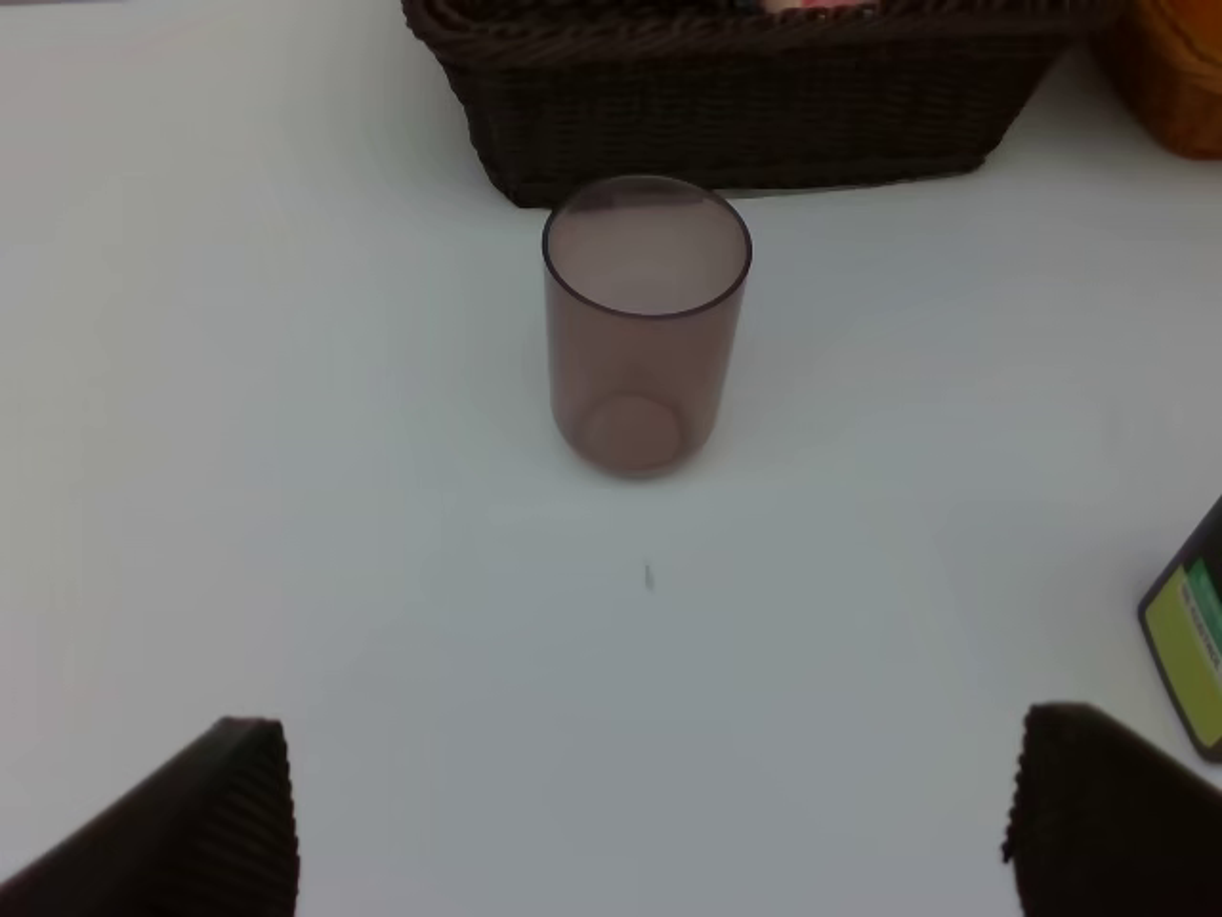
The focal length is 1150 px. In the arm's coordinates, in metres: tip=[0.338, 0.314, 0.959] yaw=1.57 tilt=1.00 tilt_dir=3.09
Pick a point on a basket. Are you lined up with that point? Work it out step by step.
Basket: pixel (711, 94)
Where the gripper would land if lowered straight down: below the image
Gap right in the image: about 0.050 m
Gap up in the image: about 0.347 m
Image right, in the arm's axes = (cos(yaw), sin(yaw)) = (cos(1.57), sin(1.57)) = (0.001, 1.000)
Image up, in the arm's axes = (-sin(yaw), cos(yaw)) = (-1.000, 0.001)
Move = gap right * image right + gap up * image up = 0.050 * (0.001, 1.000) + 0.347 * (-1.000, 0.001) = (-0.347, 0.050) m
New position = tip + move = (0.338, 0.314) + (-0.347, 0.050) = (-0.009, 0.364) m
Distance to move = sqrt((-0.347)^2 + 0.050^2) = 0.351 m
Lined up (within 0.02 m)? 0.351 >= 0.02, so no
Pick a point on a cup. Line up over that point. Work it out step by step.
Cup: pixel (646, 253)
Where the gripper would land if lowered straight down: below the image
Gap right in the image: about 0.020 m
Gap up in the image: about 0.240 m
Image right, in the arm's axes = (cos(yaw), sin(yaw)) = (cos(1.57), sin(1.57)) = (0.001, 1.000)
Image up, in the arm's axes = (-sin(yaw), cos(yaw)) = (-1.000, 0.001)
Move = gap right * image right + gap up * image up = 0.020 * (0.001, 1.000) + 0.240 * (-1.000, 0.001) = (-0.240, 0.020) m
New position = tip + move = (0.338, 0.314) + (-0.240, 0.020) = (0.098, 0.334) m
Distance to move = sqrt((-0.240)^2 + 0.020^2) = 0.241 m
Lined up before the move (within 0.02 m)? 0.241 >= 0.02, so no
